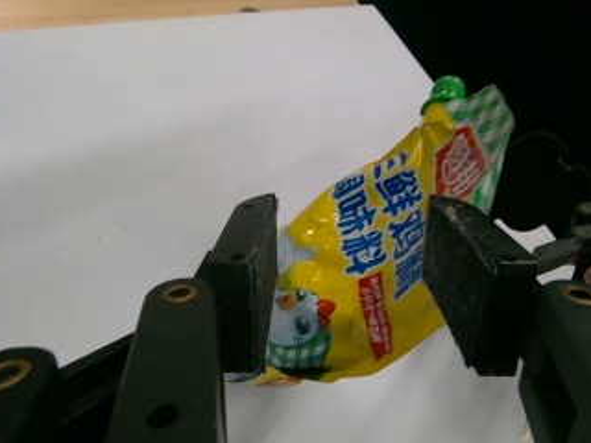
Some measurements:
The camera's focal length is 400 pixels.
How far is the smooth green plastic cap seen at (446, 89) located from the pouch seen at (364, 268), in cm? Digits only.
10.0
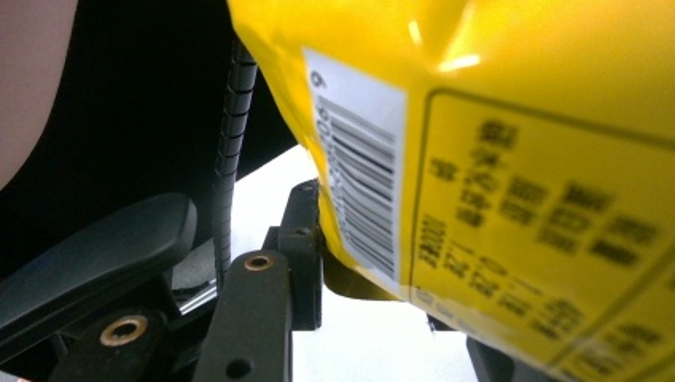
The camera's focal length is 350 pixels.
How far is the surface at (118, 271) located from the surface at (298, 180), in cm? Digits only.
17.5
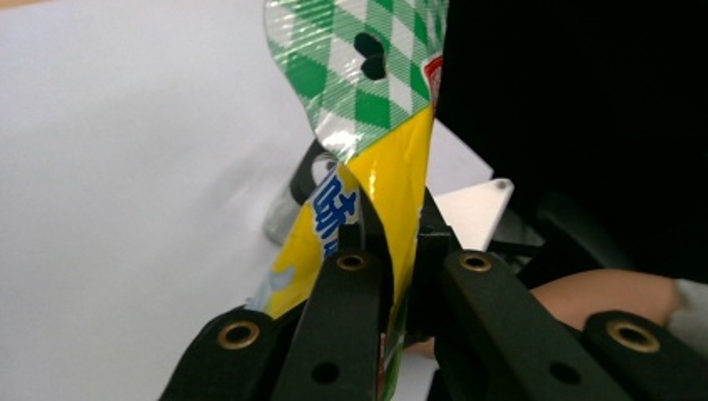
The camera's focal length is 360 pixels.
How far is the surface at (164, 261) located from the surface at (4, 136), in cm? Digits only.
14.5
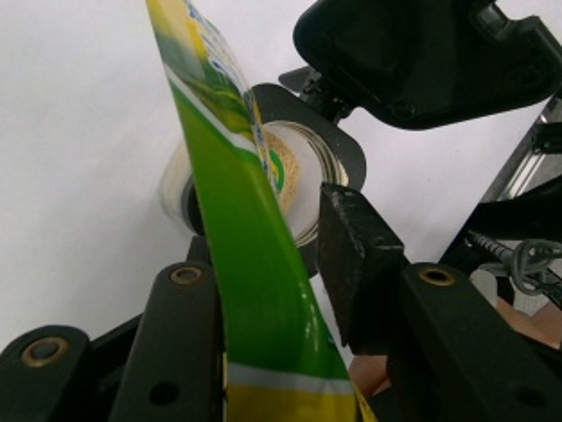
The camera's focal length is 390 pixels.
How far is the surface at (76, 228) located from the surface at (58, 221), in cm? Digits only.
1.0
